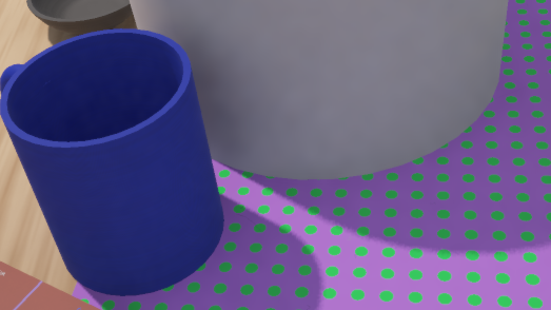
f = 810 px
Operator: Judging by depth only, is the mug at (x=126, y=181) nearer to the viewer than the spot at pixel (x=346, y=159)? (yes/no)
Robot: yes
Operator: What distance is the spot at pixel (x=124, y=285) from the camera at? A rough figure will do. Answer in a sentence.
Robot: The depth is 35 centimeters.
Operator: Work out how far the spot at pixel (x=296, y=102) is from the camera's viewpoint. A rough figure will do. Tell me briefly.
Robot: About 36 centimeters.
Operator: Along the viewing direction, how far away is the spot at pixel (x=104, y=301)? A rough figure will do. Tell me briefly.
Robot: 35 centimeters.
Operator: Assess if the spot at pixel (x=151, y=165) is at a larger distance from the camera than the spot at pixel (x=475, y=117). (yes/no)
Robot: no
